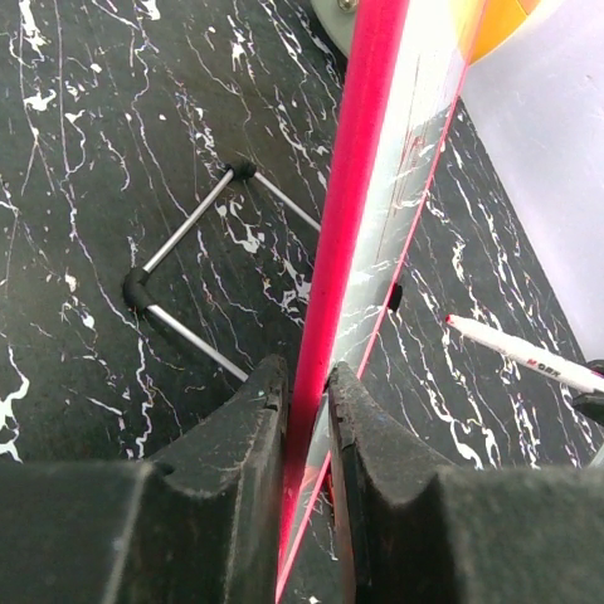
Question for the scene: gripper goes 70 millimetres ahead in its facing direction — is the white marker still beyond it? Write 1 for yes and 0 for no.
0
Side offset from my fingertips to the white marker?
right 113 millimetres
